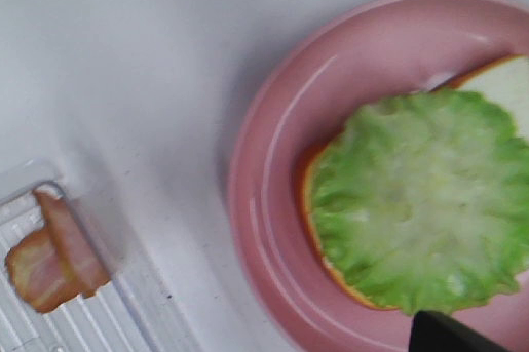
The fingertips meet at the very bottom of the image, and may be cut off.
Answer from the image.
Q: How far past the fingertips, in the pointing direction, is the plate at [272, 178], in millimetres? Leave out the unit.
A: 161
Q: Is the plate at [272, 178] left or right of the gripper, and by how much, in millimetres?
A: right by 40
